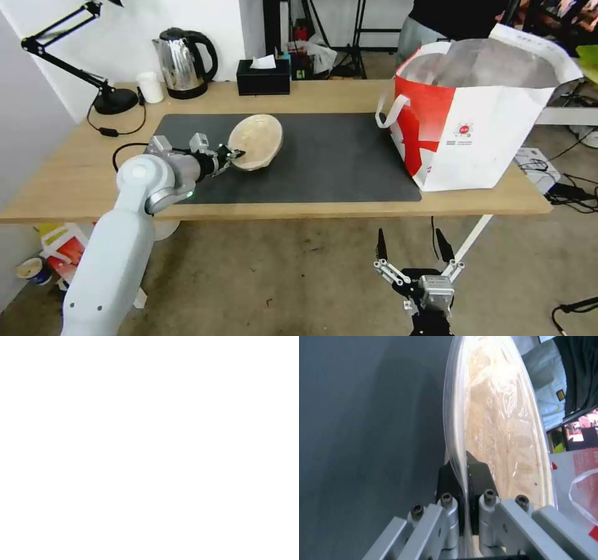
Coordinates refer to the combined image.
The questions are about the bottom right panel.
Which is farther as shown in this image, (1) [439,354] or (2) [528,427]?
(1) [439,354]

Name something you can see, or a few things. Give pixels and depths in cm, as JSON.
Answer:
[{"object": "tan bowl", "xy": [498, 426], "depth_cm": 19.3}]

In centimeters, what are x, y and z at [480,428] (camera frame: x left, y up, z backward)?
(-4.0, 2.0, -19.2)

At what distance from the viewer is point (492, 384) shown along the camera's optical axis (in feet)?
0.626

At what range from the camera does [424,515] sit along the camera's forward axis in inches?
3.44

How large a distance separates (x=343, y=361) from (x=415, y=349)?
88 millimetres

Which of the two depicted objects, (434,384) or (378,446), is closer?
(378,446)

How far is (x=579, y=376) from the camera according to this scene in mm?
761

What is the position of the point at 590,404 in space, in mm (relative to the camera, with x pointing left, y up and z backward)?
(-783, 189, -827)

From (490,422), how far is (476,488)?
102 millimetres

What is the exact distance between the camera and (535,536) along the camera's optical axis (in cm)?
6.8

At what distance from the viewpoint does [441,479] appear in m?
0.120

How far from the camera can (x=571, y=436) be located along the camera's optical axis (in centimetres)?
152.0

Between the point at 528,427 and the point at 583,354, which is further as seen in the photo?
the point at 583,354

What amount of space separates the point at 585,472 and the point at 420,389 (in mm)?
466

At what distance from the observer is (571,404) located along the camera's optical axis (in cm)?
84.7

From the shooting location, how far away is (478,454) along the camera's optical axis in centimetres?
18.9

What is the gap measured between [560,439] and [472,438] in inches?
70.63
